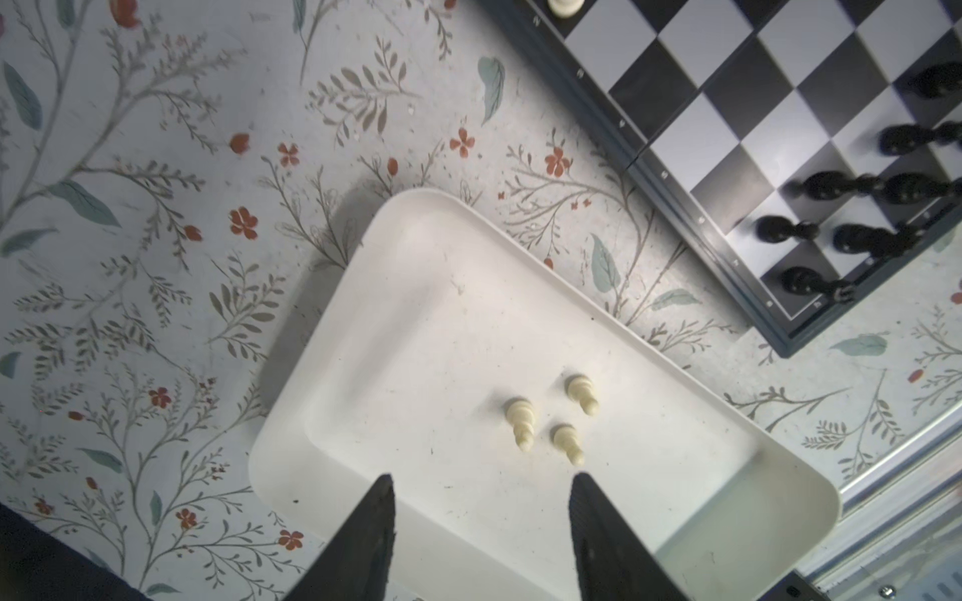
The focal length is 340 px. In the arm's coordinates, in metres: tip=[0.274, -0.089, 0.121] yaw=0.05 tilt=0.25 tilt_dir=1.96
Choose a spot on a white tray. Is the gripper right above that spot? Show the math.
White tray: pixel (452, 326)
Spot straight below the gripper: (492, 350)
Gap right in the image ≈ -0.023 m
Gap up in the image ≈ 0.012 m
Image right, in the arm's axes = (cos(yaw), sin(yaw)) = (cos(0.05), sin(0.05)) = (0.999, 0.050)
Image up, in the arm's axes = (-sin(yaw), cos(yaw)) = (-0.050, 0.999)
Move = gap right × image right + gap up × image up = -0.023 × (0.999, 0.050) + 0.012 × (-0.050, 0.999) = (-0.024, 0.011) m
Goal = tip + move = (0.274, -0.089) + (-0.024, 0.011) = (0.250, -0.078) m
Length of the move = √((-0.024)² + 0.011²) = 0.026 m
Lined up (within 0.02 m)? 0.026 ≥ 0.02, so no
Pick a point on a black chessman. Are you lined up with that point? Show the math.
Black chessman: pixel (803, 280)
Spot straight below the gripper: (492, 350)
Gap right in the image ≈ 0.145 m
Gap up in the image ≈ 0.044 m
Image right, in the arm's axes = (cos(yaw), sin(yaw)) = (cos(0.05), sin(0.05)) = (0.999, 0.050)
Image up, in the arm's axes = (-sin(yaw), cos(yaw)) = (-0.050, 0.999)
Move = gap right × image right + gap up × image up = 0.145 × (0.999, 0.050) + 0.044 × (-0.050, 0.999) = (0.143, 0.051) m
Goal = tip + move = (0.274, -0.089) + (0.143, 0.051) = (0.417, -0.038) m
Length of the move = √(0.143² + 0.051²) = 0.152 m
Lined up (within 0.02 m)? 0.152 ≥ 0.02, so no
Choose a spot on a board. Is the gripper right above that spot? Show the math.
Board: pixel (733, 96)
Spot straight below the gripper: (492, 350)
Gap right in the image ≈ 0.104 m
Gap up in the image ≈ 0.118 m
Image right, in the arm's axes = (cos(yaw), sin(yaw)) = (cos(0.05), sin(0.05)) = (0.999, 0.050)
Image up, in the arm's axes = (-sin(yaw), cos(yaw)) = (-0.050, 0.999)
Move = gap right × image right + gap up × image up = 0.104 × (0.999, 0.050) + 0.118 × (-0.050, 0.999) = (0.098, 0.123) m
Goal = tip + move = (0.274, -0.089) + (0.098, 0.123) = (0.372, 0.034) m
Length of the move = √(0.098² + 0.123²) = 0.157 m
Lined up (within 0.02 m)? 0.157 ≥ 0.02, so no
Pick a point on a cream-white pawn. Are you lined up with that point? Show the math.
Cream-white pawn: pixel (519, 411)
Spot straight below the gripper: (492, 350)
Gap right in the image ≈ 0.016 m
Gap up in the image ≈ -0.034 m
Image right, in the arm's axes = (cos(yaw), sin(yaw)) = (cos(0.05), sin(0.05)) = (0.999, 0.050)
Image up, in the arm's axes = (-sin(yaw), cos(yaw)) = (-0.050, 0.999)
Move = gap right × image right + gap up × image up = 0.016 × (0.999, 0.050) + (-0.034) × (-0.050, 0.999) = (0.018, -0.033) m
Goal = tip + move = (0.274, -0.089) + (0.018, -0.033) = (0.292, -0.122) m
Length of the move = √(0.018² + (-0.033)²) = 0.038 m
Lined up (within 0.02 m)? 0.038 ≥ 0.02, so no
